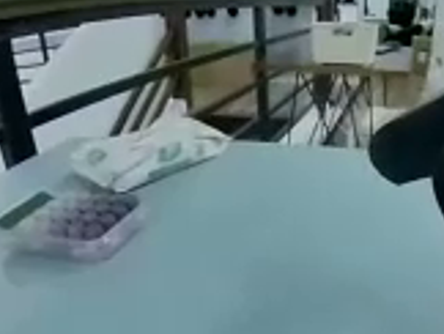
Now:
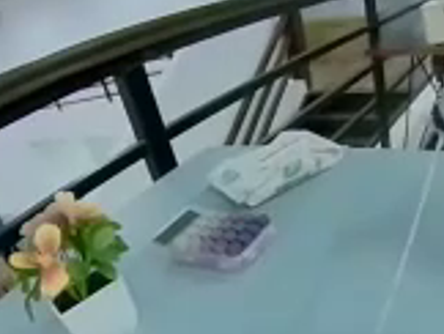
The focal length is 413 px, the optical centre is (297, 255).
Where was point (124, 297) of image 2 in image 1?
out of view
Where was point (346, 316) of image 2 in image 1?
[234, 310]
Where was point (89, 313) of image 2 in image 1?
out of view
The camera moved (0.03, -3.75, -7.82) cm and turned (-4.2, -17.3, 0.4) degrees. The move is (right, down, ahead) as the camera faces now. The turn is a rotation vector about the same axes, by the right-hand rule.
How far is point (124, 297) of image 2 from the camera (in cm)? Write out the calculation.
Same point in image 1: out of view, so can't triangulate
Depth ≈ 37.6 cm
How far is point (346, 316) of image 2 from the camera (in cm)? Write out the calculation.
Same point in image 1: (234, 310)
Lens distortion: small
Corrected for the turn = (234, 310) rotated by (4.2, 17.3, -0.4) degrees = (360, 279)
Parallax in y = 279 - 316 = -37 px
Pixels from centre = 279 - 255 = 24 px
Depth = (focal length * move down - pixels from centre * move ahead) / parallax = (413 * (-3.75) - 24 * (-7.82)) / (-37) = (-1548.75 - (-187.68)) / (-37) = -1361.07 / (-37) = 36.8 cm
